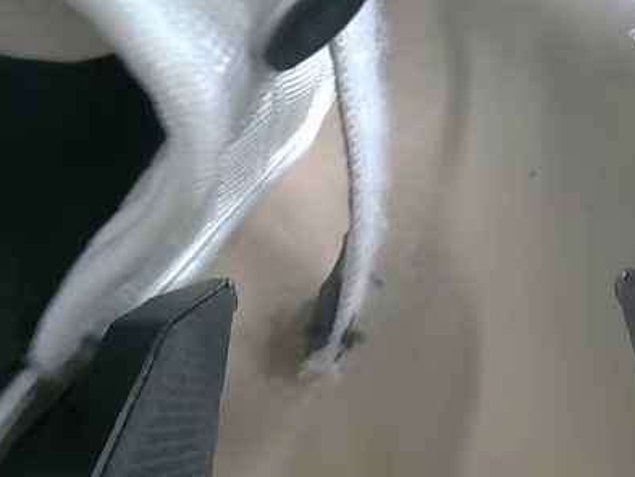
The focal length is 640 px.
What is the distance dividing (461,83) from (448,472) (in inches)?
5.08

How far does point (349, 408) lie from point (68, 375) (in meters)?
0.055

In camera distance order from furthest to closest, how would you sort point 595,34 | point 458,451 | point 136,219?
1. point 595,34
2. point 458,451
3. point 136,219

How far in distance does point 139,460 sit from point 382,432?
0.205 feet

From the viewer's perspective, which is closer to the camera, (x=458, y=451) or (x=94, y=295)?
(x=94, y=295)

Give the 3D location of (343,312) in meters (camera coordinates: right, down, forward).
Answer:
(0.005, 0.014, 0.123)

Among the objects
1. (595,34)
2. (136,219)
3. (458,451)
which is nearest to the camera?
(136,219)

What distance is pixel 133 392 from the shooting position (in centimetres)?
6.5

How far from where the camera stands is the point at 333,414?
0.386 feet

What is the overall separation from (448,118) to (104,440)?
0.151 meters

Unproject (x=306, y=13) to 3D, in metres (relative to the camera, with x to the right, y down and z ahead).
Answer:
(-0.001, -0.027, 0.078)

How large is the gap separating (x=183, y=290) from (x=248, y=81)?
0.096 feet

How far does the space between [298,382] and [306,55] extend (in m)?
0.066

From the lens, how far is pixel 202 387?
83mm

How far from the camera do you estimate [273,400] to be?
117mm

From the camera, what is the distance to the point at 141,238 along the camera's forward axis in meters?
0.078

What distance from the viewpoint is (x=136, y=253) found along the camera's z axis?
3.09 inches

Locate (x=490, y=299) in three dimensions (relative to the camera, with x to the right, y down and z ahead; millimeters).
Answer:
(40, 14, 143)

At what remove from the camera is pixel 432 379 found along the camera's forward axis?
0.126 meters

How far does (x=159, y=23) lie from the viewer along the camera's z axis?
0.064 m

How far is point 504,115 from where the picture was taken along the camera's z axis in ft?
0.643

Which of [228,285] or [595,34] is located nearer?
[228,285]

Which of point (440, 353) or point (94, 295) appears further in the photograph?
point (440, 353)
